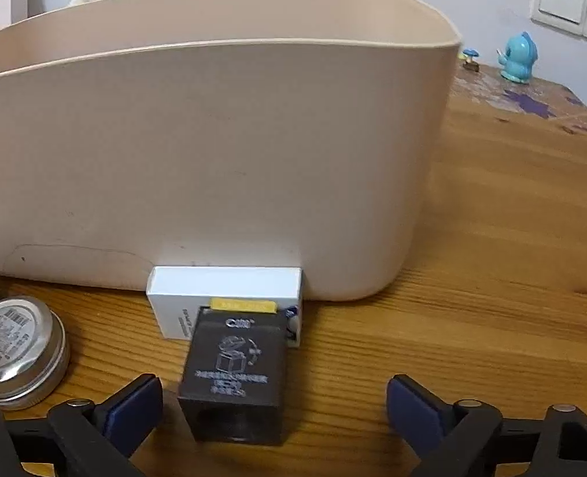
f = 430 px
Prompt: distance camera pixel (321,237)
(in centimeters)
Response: 16 centimeters.

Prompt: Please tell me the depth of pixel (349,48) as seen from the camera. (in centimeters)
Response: 11 centimeters.

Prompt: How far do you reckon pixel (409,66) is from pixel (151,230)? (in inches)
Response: 4 inches.

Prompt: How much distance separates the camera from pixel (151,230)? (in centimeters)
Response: 16 centimeters.

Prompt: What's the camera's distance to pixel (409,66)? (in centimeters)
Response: 11 centimeters.

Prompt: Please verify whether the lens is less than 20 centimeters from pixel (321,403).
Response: Yes.

